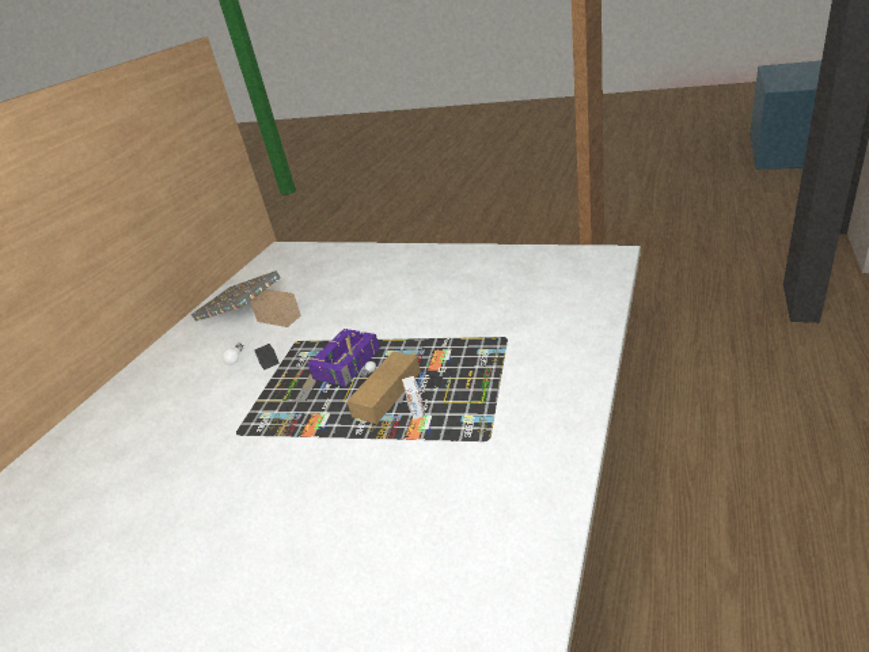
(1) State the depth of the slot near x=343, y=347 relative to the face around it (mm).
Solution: 26
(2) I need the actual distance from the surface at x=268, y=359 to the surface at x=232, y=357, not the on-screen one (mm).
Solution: 81
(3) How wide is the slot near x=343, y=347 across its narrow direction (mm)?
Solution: 36
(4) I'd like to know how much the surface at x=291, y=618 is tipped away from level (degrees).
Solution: 0
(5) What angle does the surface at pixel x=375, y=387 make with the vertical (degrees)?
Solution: 90
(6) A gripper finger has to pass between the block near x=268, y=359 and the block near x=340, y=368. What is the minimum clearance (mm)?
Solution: 103
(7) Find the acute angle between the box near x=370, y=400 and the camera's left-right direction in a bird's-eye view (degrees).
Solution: 61
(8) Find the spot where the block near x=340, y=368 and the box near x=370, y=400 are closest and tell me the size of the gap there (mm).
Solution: 63
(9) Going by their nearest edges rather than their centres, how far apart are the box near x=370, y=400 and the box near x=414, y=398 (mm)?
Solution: 25
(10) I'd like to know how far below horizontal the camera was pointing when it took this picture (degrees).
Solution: 33
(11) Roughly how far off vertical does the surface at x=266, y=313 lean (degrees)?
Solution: 0
